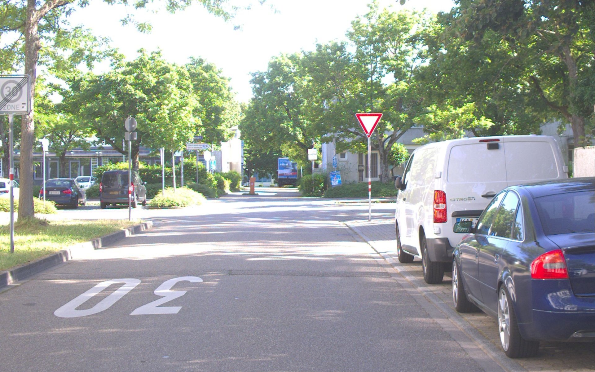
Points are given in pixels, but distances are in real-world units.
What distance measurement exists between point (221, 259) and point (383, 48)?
136 ft

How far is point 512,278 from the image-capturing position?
8.55m

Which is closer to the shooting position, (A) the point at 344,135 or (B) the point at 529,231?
(B) the point at 529,231

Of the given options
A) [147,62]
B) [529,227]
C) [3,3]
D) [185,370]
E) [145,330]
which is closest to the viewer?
[185,370]

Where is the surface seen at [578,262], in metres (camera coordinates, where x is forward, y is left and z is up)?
(7.67, -2.04, -0.58)

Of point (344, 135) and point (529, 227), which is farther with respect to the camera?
point (344, 135)

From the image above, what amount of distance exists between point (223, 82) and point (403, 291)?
48.0 meters

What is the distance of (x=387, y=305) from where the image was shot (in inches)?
480

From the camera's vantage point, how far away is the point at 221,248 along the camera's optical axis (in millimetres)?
20340

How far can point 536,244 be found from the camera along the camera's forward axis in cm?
847

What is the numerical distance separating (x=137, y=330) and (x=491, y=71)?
2773 cm

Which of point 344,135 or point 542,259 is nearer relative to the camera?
point 542,259

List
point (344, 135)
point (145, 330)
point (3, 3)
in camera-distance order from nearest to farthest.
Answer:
point (145, 330), point (3, 3), point (344, 135)

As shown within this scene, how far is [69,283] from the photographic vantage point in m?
14.9

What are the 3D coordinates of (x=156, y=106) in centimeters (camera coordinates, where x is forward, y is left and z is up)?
(5999, 789, 425)

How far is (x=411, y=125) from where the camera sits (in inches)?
2315

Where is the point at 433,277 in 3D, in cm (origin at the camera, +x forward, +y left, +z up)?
(1427, -186, -127)

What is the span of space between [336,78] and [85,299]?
46.8 m

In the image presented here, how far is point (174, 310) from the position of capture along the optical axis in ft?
38.1

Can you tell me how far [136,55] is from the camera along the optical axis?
6173 centimetres

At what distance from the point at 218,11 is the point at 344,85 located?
3262cm

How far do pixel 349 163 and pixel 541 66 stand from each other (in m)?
35.6

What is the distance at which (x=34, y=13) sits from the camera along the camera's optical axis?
26.6 meters
